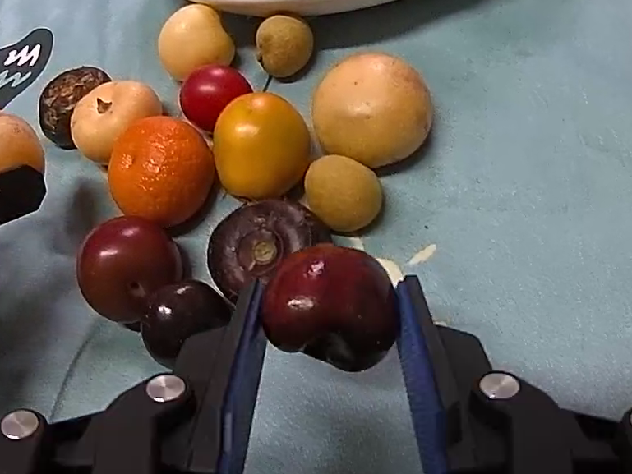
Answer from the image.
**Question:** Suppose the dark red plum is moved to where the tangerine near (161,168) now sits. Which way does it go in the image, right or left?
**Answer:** left

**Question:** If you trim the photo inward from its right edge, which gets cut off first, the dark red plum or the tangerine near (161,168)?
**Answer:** the dark red plum

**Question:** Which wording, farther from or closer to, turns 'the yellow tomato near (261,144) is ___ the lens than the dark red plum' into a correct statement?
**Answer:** farther from

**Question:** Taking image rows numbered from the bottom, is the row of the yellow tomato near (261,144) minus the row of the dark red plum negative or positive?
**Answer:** positive

